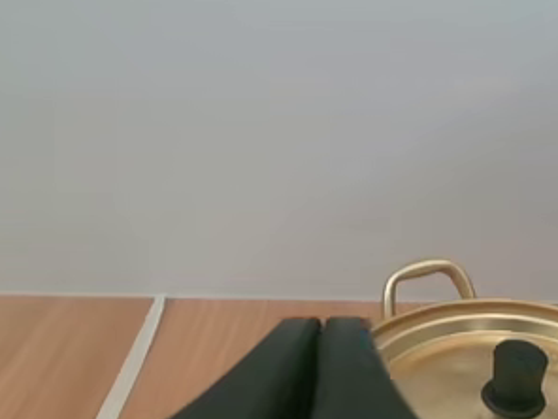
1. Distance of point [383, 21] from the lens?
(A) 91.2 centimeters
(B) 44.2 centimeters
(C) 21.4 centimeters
(B) 44.2 centimeters
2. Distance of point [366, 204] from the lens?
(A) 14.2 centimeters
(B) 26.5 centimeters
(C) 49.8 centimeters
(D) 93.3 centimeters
(C) 49.8 centimeters
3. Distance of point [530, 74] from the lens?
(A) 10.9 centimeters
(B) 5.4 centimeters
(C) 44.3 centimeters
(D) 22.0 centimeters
(C) 44.3 centimeters
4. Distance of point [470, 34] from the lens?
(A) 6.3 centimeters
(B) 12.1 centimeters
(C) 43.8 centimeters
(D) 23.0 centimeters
(C) 43.8 centimeters
